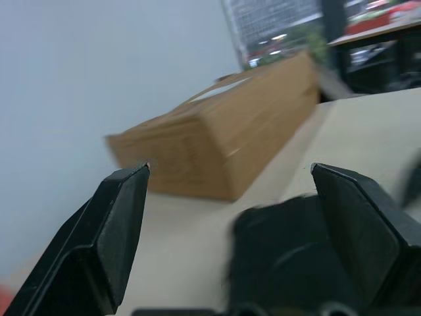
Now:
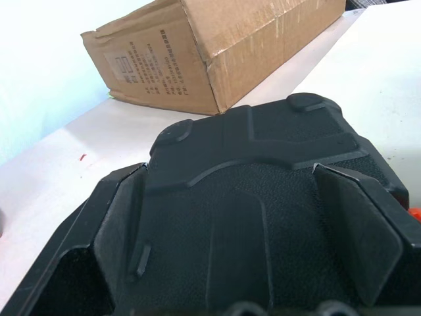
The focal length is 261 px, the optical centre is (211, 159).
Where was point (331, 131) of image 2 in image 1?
hidden
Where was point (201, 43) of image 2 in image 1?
[217, 147]
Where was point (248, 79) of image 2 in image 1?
[253, 170]
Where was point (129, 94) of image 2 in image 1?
hidden
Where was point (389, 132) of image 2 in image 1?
hidden
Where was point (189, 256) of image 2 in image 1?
out of view
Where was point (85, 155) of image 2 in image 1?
hidden
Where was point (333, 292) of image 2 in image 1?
on the gripper
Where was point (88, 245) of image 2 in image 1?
on the gripper
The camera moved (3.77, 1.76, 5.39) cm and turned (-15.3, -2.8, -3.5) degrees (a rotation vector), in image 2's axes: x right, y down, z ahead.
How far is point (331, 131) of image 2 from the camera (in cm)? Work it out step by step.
In image 1: hidden, so can't triangulate
Depth ≈ 12.7 cm
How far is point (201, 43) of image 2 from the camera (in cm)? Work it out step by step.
In image 1: (217, 147)
Lens distortion: small
Corrected for the turn = (217, 147) rotated by (15.3, 2.8, 3.5) degrees = (233, 75)
Disparity in x = 233 − 201 = 32 px
Pixels from centre = 233 − 211 = 22 px
Depth = (focal length × move right − pixels from centre × move ahead) ÷ disparity = (261 × 3.77 − 22 × 5.39) ÷ 32 = (983.97 − 118.58) ÷ 32 = 865.39 ÷ 32 = 27.0 cm
